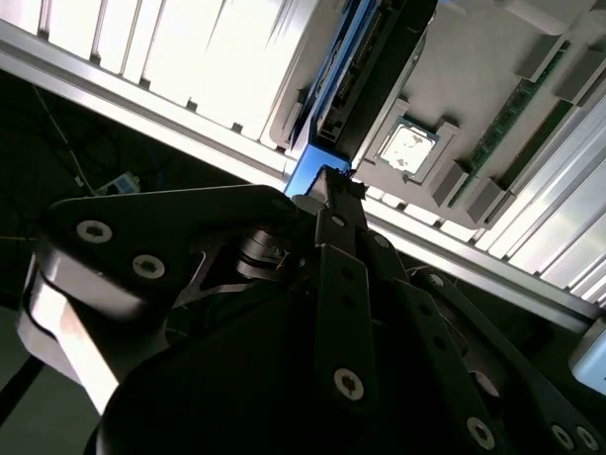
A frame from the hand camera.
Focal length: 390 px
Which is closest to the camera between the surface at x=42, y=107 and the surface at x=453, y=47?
surface at x=453, y=47
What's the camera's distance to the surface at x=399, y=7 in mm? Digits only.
138
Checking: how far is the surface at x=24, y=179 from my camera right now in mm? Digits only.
1231
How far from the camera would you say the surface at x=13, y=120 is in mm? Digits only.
1141
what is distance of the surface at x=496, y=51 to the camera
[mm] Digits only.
278
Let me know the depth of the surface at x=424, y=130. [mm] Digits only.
297
